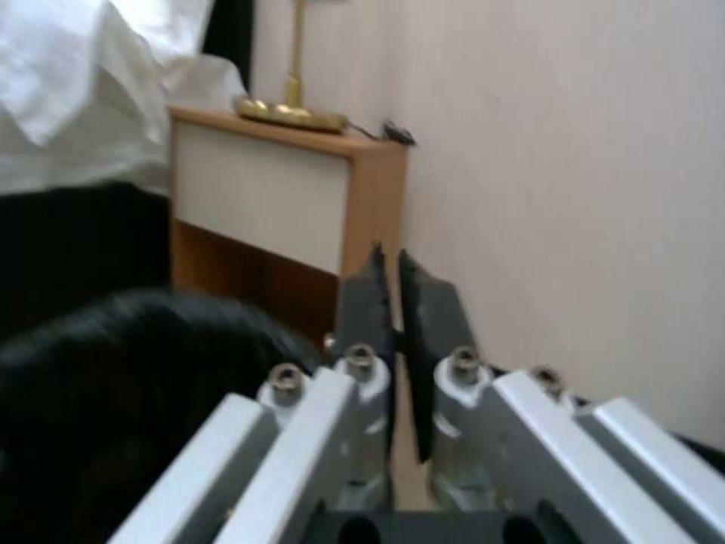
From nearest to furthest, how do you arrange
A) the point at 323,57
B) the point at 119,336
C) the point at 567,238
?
the point at 119,336 → the point at 567,238 → the point at 323,57

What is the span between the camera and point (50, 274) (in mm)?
676

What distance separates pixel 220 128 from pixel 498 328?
72.8 centimetres

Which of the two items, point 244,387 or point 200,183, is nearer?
point 244,387

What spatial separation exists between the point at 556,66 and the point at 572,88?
0.050 metres

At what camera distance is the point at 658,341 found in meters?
0.813

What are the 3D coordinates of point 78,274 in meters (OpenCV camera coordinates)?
(-0.570, 0.005, 0.730)

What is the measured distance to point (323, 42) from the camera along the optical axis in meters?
0.992

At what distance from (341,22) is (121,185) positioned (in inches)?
23.88

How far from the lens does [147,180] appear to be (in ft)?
2.310

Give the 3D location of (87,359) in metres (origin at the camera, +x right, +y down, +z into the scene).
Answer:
(-0.189, 0.045, 0.249)

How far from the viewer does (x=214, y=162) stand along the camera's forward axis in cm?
66.3

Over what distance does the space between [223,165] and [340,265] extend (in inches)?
10.10

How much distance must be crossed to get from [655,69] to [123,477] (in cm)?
99.5

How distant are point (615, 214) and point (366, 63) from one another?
64.8 cm

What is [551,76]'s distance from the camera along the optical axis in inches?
31.84

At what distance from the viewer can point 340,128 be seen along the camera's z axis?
716 mm

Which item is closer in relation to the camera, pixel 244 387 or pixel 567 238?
pixel 244 387

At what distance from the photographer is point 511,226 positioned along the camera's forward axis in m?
0.889

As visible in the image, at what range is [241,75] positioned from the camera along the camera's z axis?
3.430ft

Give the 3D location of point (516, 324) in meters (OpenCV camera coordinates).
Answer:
(0.384, 0.099, 0.921)

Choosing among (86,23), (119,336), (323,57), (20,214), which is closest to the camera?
(119,336)

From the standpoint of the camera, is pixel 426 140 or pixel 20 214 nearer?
pixel 20 214
